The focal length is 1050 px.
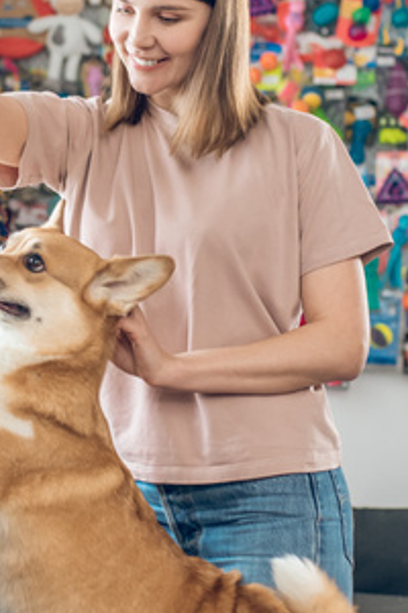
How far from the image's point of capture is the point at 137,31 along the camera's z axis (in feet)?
5.37

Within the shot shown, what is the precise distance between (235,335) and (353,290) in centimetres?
20

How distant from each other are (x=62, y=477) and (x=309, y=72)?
2761 millimetres

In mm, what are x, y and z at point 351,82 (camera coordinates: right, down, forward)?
(530, -809, 3831)

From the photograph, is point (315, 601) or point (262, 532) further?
point (262, 532)

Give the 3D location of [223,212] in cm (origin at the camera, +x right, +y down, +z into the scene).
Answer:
(3, -14, 162)

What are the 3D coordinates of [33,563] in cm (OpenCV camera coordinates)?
(-21, 32, 130)

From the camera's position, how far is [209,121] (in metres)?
1.63

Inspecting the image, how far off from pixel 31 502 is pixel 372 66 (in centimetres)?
287

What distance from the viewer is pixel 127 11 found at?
1.66 m

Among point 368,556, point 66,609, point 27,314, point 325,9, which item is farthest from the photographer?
point 325,9

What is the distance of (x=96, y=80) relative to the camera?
12.0 ft

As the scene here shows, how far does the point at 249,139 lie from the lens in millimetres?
1667

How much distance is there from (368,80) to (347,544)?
2529mm

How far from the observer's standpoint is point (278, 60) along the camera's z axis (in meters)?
3.82

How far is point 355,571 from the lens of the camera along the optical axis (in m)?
2.99

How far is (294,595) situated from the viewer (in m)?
1.31

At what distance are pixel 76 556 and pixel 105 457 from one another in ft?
0.53

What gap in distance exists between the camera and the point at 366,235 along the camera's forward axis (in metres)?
1.66

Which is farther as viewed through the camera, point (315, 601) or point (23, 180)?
point (23, 180)

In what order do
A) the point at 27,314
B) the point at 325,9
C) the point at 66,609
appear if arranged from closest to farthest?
the point at 66,609, the point at 27,314, the point at 325,9

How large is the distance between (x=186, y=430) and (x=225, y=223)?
1.07 feet

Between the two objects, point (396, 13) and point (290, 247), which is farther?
point (396, 13)
